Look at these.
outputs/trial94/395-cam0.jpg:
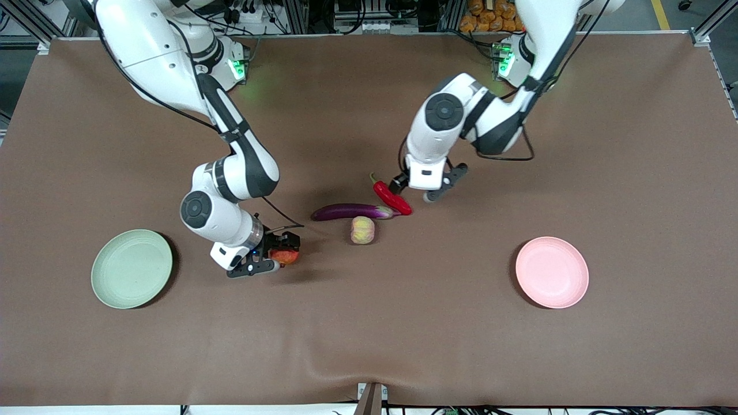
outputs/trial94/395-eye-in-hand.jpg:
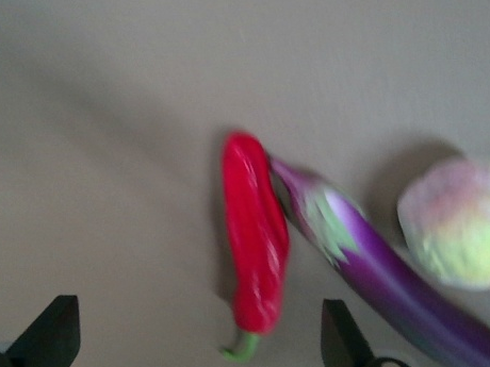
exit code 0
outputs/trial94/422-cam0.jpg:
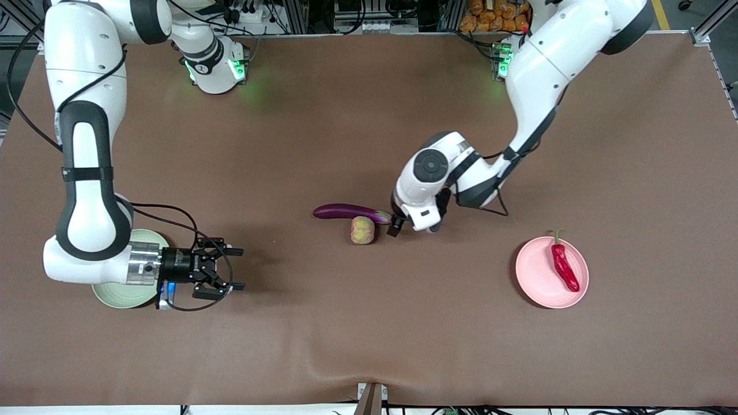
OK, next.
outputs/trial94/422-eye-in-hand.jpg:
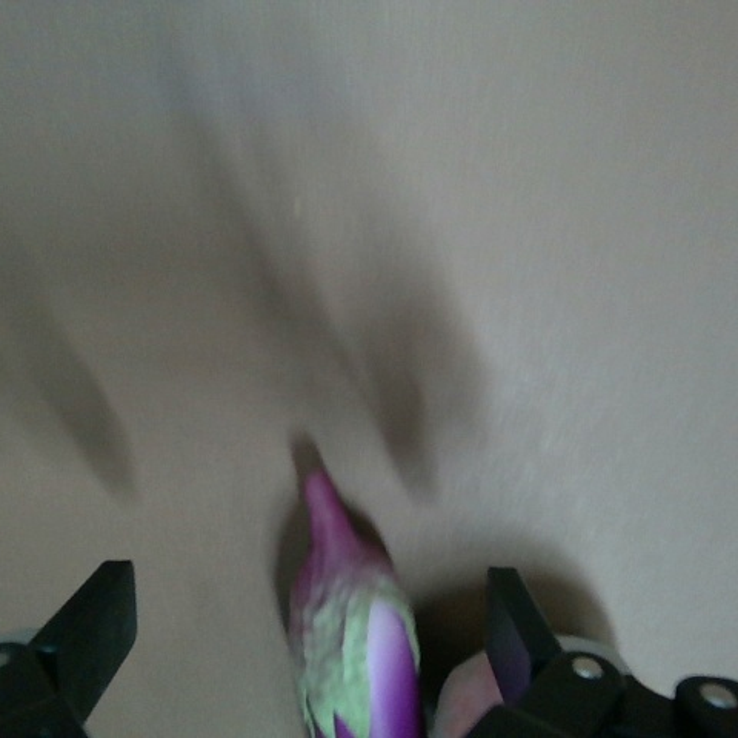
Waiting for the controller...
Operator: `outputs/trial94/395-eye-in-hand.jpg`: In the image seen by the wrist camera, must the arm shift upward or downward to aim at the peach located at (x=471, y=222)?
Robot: It has to go up to point at the peach located at (x=471, y=222).
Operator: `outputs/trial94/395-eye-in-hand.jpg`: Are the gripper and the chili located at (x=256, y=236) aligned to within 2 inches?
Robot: yes
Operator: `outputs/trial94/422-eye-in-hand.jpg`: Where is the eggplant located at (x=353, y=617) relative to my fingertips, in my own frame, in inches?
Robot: Move 0.4 inches to the right, 0.2 inches down and 0.0 inches forward.
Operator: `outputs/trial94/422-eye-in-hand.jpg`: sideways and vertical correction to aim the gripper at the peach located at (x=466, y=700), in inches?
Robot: Shift 1.7 inches to the right and 1.3 inches down.
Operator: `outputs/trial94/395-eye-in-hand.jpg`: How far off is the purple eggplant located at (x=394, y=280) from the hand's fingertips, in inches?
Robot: It's 5.8 inches.
